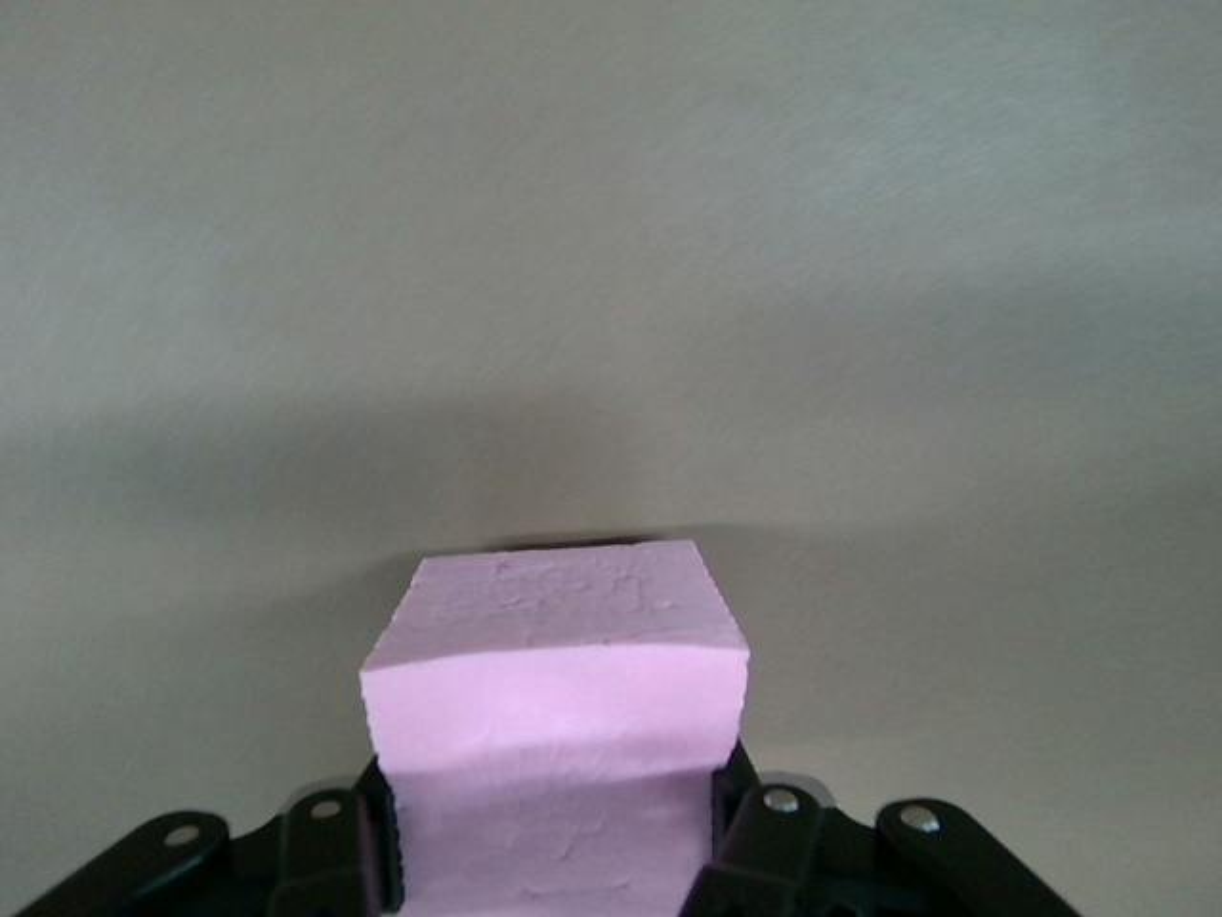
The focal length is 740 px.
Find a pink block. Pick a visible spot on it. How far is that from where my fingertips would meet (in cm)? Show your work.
Where the fingertips would meet: pixel (567, 730), depth ≈ 16.4 cm
Pink block: pixel (554, 692), depth ≈ 11.7 cm
Forward = object depth - fingertip depth = 11.7 - 16.4 = -4.7 cm
Right of the fingertips ≈ 0.1 cm
Down from the fingertips ≈ -2.3 cm
Distance = √(forward² + right² + down²) = √((-4.7)² + 0.1² + (-2.3)²) = 5.2 cm
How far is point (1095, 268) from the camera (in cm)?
18.4
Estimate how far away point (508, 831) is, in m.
0.12
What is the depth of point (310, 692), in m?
0.20
